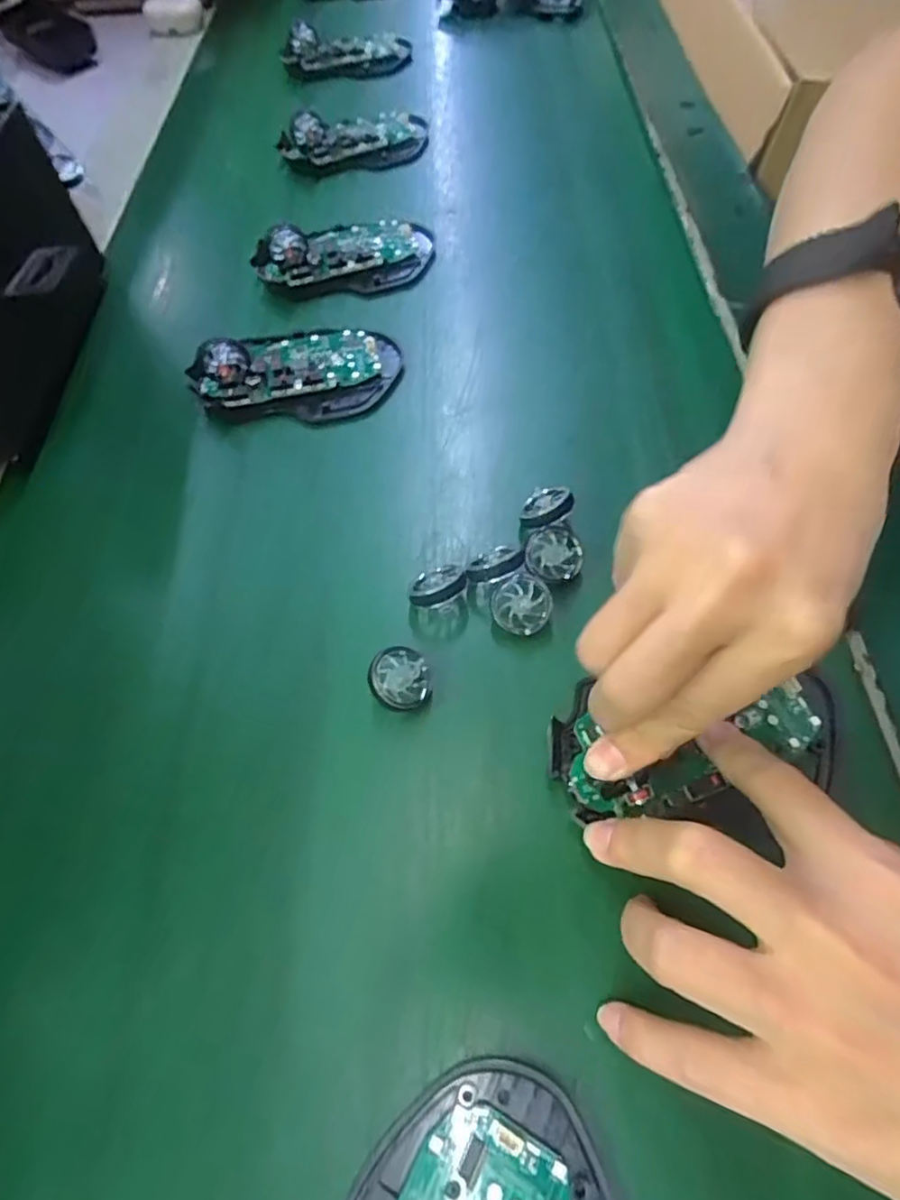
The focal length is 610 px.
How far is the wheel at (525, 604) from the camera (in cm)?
26.3
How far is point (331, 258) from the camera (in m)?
0.381
